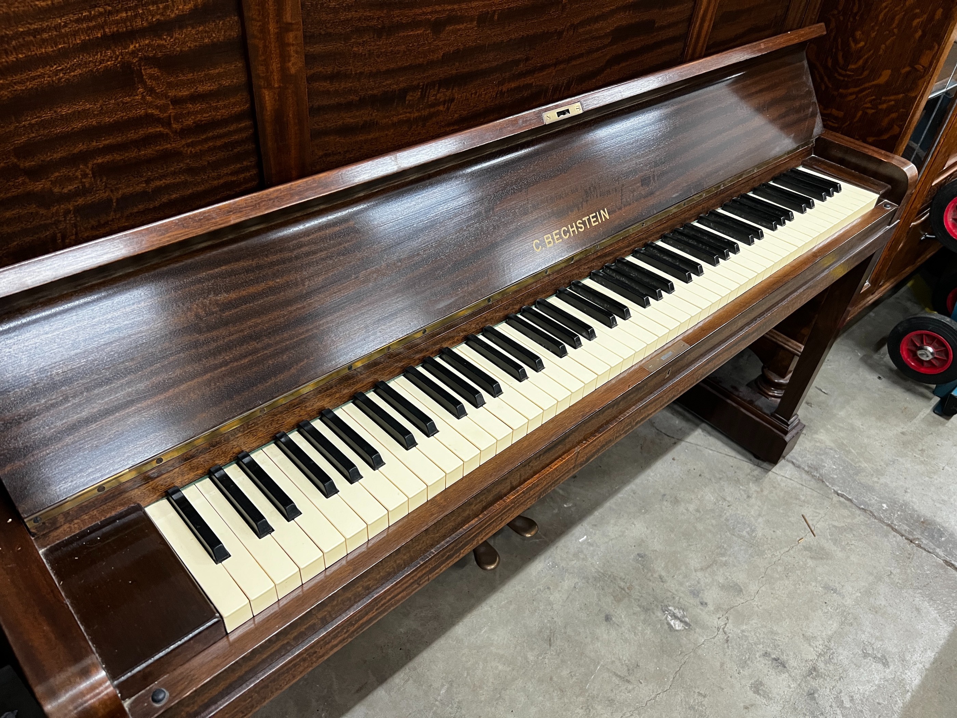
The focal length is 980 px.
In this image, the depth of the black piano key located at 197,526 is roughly 86.8 centimeters.
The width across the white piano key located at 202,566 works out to 2.2 centimeters.
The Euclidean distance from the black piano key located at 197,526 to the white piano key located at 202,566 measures 3.9 centimeters.
